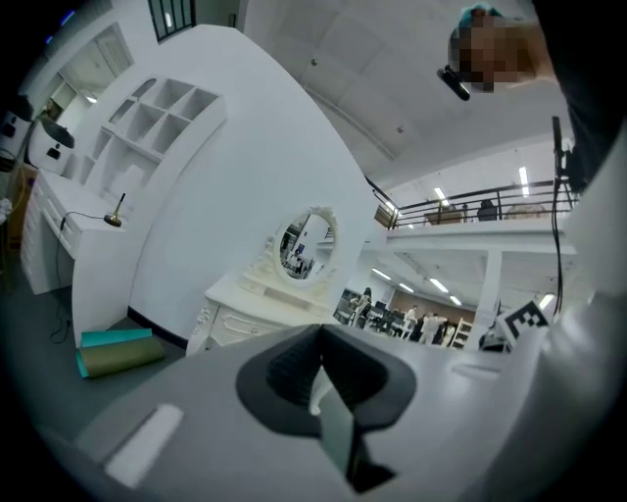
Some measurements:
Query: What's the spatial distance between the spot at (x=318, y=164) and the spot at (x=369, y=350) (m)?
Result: Somewhere around 1.393 m.
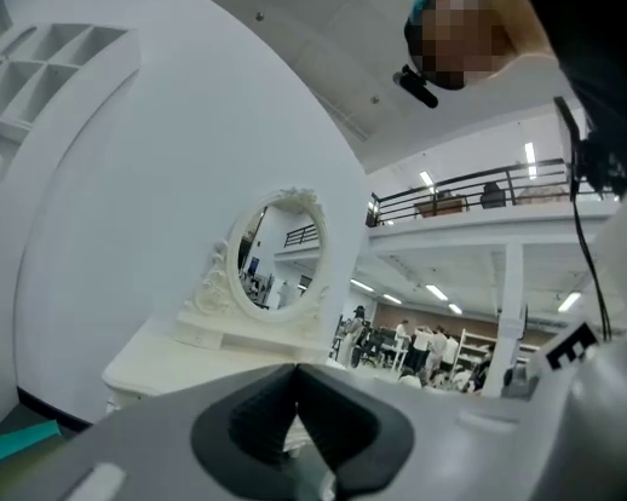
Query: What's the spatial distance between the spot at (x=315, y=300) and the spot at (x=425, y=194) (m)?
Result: Somewhere around 3.558 m.
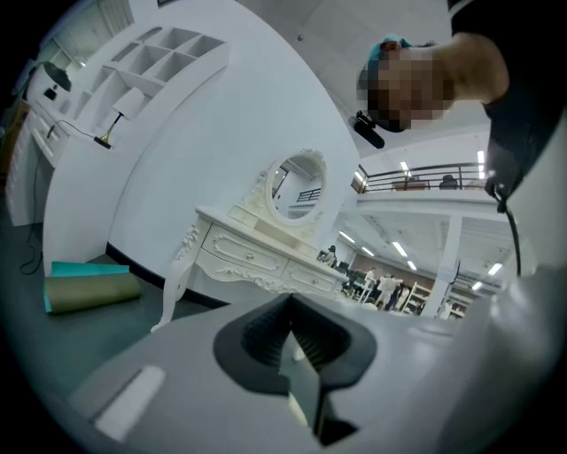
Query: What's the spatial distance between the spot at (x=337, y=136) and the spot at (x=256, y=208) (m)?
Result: Somewhere around 1.113 m.
